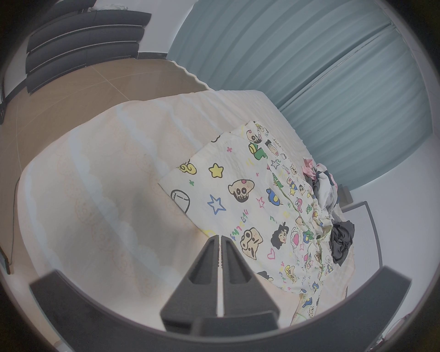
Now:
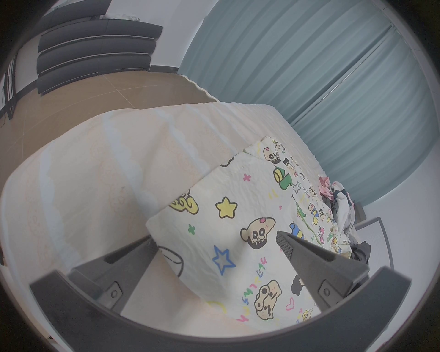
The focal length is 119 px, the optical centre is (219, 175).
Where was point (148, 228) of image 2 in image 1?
[164, 181]
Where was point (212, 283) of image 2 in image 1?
[208, 221]
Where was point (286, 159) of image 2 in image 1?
[268, 141]
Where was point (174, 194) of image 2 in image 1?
[179, 161]
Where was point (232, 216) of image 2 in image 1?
[220, 176]
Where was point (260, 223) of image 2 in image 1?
[242, 183]
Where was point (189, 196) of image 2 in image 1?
[189, 163]
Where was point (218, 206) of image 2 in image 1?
[210, 169]
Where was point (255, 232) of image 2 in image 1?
[238, 189]
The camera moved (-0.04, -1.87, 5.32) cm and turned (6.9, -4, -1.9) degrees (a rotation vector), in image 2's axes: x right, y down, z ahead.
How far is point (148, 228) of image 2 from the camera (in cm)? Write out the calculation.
Match in image 1: (164, 181)
Lens distortion: too large to triangulate
Estimated depth ≈ 7.6 cm
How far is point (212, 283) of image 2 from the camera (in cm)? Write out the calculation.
Match in image 1: (208, 221)
Lens distortion: too large to triangulate
Estimated depth ≈ 7.7 cm
